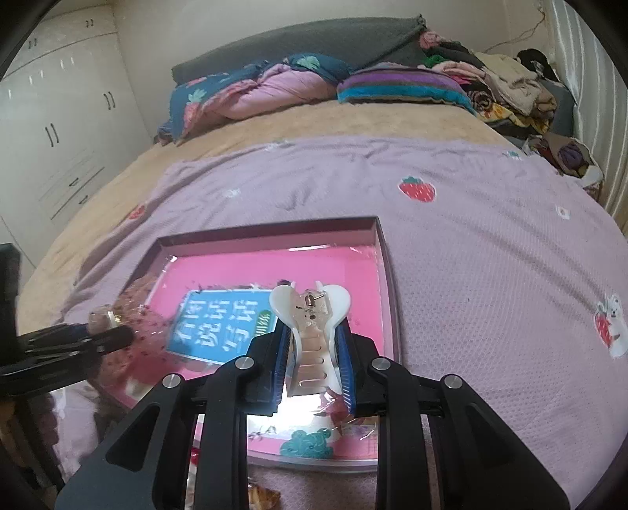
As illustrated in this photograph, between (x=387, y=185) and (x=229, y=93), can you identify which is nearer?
(x=387, y=185)

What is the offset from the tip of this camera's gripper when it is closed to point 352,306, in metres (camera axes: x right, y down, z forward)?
(0.036, 0.008, 0.085)

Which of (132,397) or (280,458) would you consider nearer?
(280,458)

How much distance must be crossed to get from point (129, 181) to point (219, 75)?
0.773 meters

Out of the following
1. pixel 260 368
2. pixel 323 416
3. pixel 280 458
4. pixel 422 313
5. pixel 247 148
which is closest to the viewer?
pixel 260 368

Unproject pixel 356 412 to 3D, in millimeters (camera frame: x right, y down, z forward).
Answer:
(13, 47, 61)

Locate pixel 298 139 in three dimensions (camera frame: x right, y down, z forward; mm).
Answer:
(-34, -298, 555)

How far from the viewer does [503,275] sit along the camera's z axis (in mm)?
194

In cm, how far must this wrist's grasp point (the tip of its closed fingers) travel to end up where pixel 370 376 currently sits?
6.1

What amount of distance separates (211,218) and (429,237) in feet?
1.046

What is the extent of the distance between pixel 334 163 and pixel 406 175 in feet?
0.444

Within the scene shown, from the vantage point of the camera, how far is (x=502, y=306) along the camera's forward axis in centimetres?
17.3

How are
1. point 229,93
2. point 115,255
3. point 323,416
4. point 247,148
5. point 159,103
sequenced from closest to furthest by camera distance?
point 323,416, point 115,255, point 247,148, point 229,93, point 159,103

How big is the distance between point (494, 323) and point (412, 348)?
84 mm

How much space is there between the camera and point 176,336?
21.7cm

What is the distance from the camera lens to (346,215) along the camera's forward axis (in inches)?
12.20

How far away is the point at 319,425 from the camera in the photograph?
0.145m

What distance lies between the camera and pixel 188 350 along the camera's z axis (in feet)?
0.668

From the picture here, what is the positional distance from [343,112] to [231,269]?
0.787 m

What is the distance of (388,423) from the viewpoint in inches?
1.90

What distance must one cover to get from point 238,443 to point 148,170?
117.3 cm

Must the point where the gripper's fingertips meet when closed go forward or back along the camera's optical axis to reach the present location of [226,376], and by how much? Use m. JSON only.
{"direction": "back", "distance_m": 0.063}

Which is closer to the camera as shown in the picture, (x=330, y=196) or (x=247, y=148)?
(x=330, y=196)

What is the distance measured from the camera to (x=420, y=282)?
21.7cm

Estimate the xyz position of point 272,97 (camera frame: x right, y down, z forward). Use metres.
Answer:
(-0.194, -0.779, 0.970)

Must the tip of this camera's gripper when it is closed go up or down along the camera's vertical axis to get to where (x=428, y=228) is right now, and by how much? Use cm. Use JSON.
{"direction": "up", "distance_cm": 7.2}

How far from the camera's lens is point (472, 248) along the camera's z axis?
0.229m
